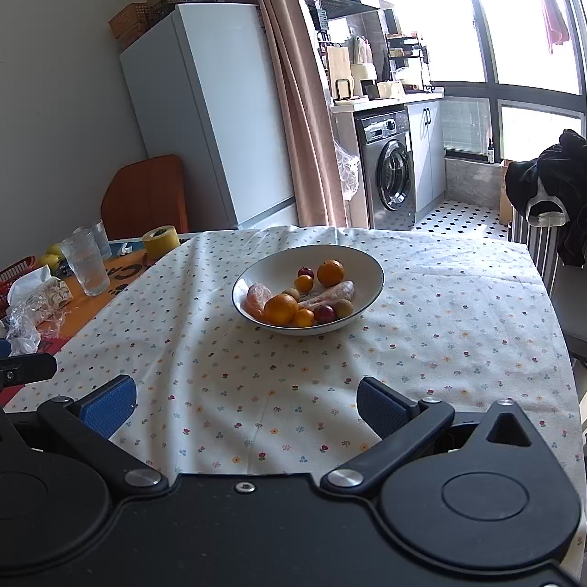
### After a top-bottom mirror of this image, would the yellow tape roll sit in the right or left half?
left

### Swinging the camera to the right, is the yellow tape roll lost from view earlier or later than the middle of the current shot?
earlier

### If the yellow tape roll and the orange at (279,310) were slid sideways until both sat on one line of sight from the camera, which would be hidden behind the other, the yellow tape roll or the orange at (279,310)?
the yellow tape roll

### If a sonar at the camera pinged, whose echo would come back last, the yellow tape roll or the orange at (279,310)?
the yellow tape roll

